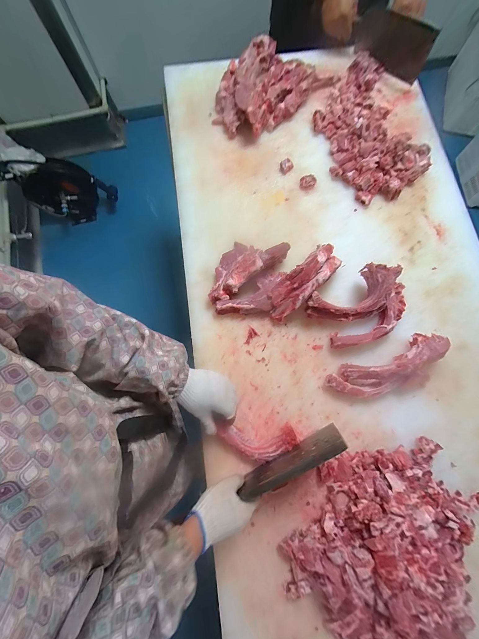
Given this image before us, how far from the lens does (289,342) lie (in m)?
0.612

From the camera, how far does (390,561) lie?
440 millimetres

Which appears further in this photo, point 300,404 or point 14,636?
point 300,404

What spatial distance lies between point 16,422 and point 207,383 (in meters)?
0.326

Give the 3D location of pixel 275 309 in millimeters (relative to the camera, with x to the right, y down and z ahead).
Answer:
(89, -25, 602)

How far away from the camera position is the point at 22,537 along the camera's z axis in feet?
0.630

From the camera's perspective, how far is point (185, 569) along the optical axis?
1.124ft

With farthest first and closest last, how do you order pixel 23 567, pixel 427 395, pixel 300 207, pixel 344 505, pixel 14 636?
pixel 300 207, pixel 427 395, pixel 344 505, pixel 23 567, pixel 14 636

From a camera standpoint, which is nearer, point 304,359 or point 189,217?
point 304,359

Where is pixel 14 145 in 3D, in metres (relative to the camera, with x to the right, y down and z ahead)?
(-1.250, -0.966, 1.370)

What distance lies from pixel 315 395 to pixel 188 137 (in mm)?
836

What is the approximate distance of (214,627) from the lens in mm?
1372

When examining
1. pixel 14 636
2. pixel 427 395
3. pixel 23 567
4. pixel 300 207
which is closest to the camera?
pixel 14 636

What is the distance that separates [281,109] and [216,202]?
1.088 ft

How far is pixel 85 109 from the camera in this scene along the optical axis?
5.324 feet

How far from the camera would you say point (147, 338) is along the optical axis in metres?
0.416

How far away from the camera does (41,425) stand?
0.219 metres

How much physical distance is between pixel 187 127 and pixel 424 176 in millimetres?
715

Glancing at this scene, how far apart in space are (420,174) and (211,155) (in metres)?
0.591

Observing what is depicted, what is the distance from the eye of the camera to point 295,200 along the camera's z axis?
2.271ft

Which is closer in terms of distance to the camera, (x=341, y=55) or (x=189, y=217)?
(x=189, y=217)

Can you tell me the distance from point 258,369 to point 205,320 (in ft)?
0.588

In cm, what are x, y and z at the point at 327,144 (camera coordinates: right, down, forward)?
(25.1, -50.2, 70.7)
